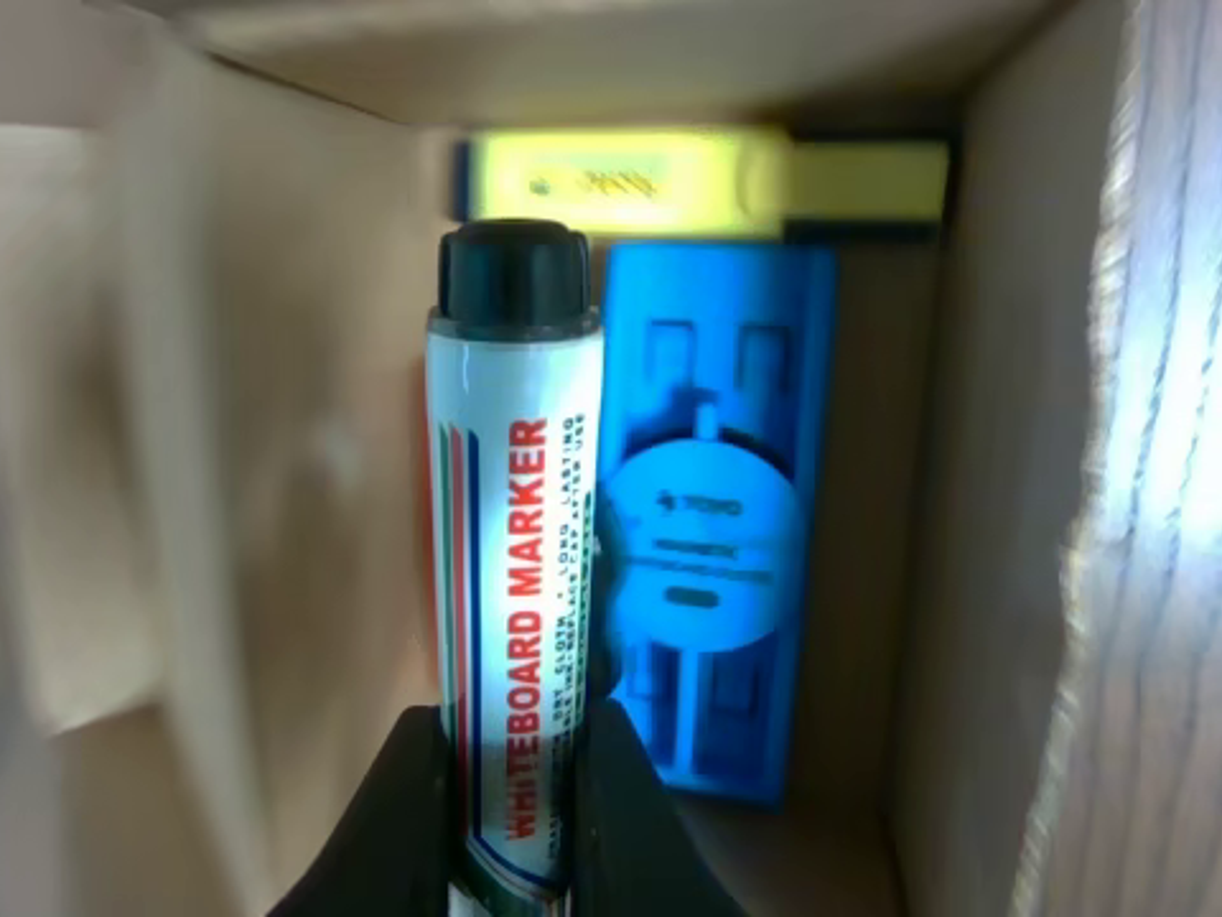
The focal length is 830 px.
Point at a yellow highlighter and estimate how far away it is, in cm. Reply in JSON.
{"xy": [719, 182], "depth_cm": 19.3}
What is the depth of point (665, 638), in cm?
20.7
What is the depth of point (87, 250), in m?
0.277
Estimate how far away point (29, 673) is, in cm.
33.1
